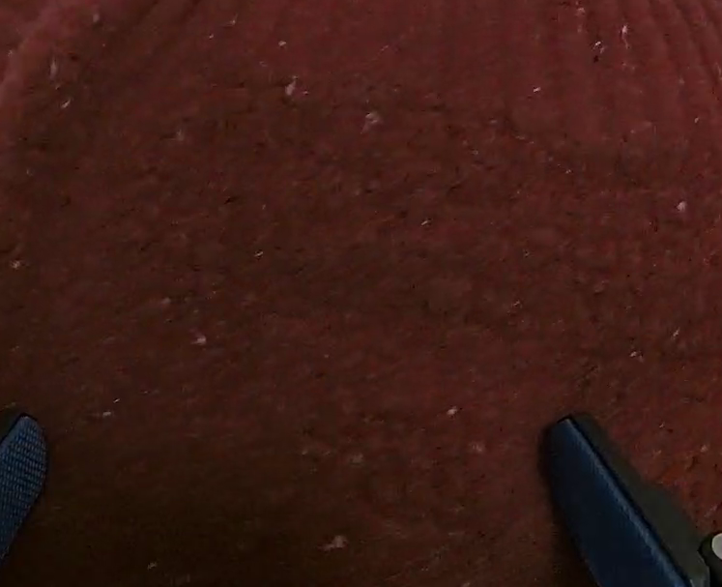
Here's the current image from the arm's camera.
| estimated depth of the dark red knitted sweater at (384, 220) | 124 mm |
| distance from camera to point (174, 308) | 115 mm |
| measured depth of point (709, 107) | 145 mm |
| lens-to-point (56, 279) distance | 114 mm |
| point (271, 378) observed depth | 113 mm |
| estimated 3D distance, point (105, 170) to the dark red knitted sweater at (384, 220) | 63 mm |
| measured distance point (271, 378) to point (219, 329) | 14 mm |
